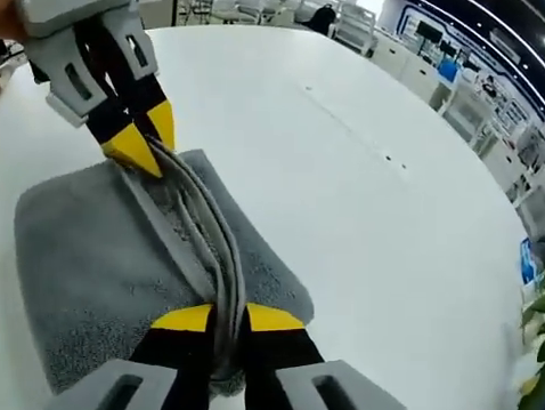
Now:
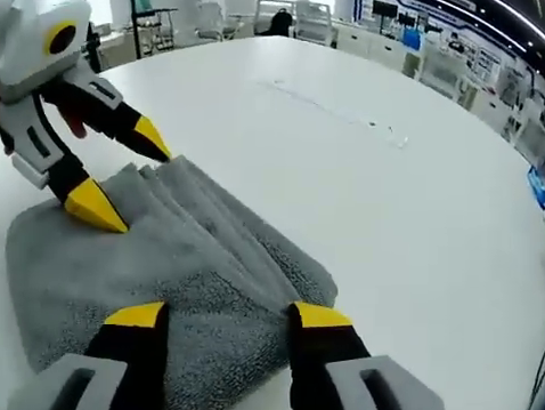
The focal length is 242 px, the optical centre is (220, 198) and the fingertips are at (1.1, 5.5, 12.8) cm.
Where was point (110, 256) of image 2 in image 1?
[114, 246]
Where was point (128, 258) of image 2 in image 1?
[130, 250]
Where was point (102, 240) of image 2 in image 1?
[112, 231]
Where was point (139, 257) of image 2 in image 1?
[140, 250]
